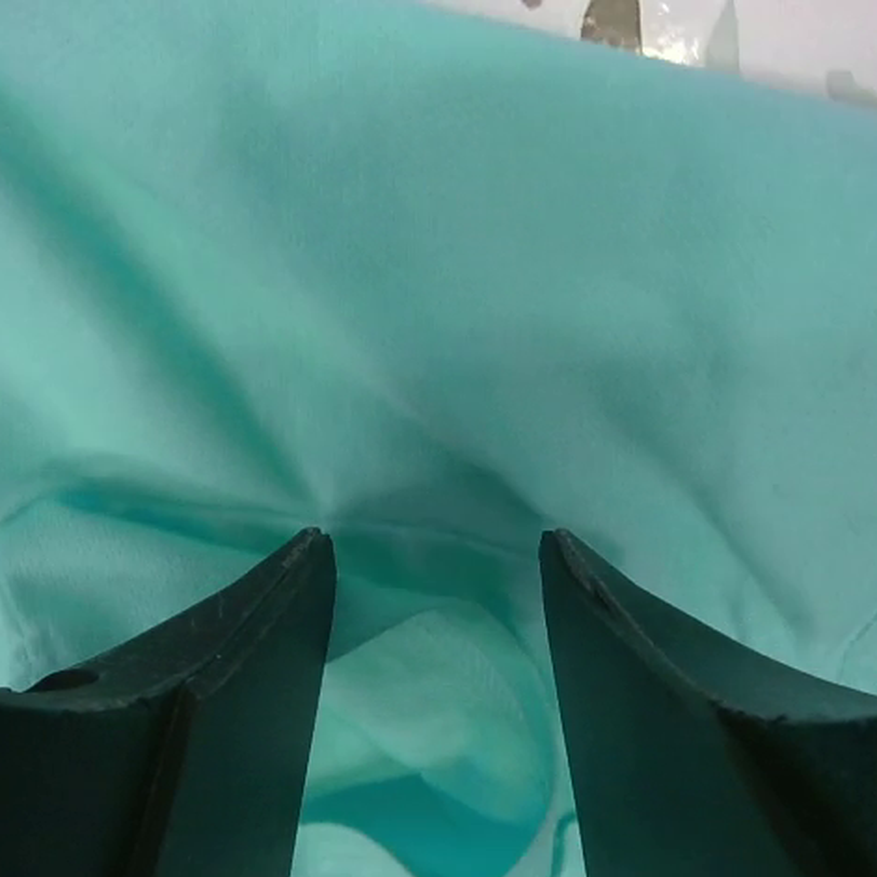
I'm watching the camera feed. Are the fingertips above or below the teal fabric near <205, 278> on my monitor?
below

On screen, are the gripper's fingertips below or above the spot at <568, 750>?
above

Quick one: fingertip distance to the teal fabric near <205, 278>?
about 6.8 centimetres

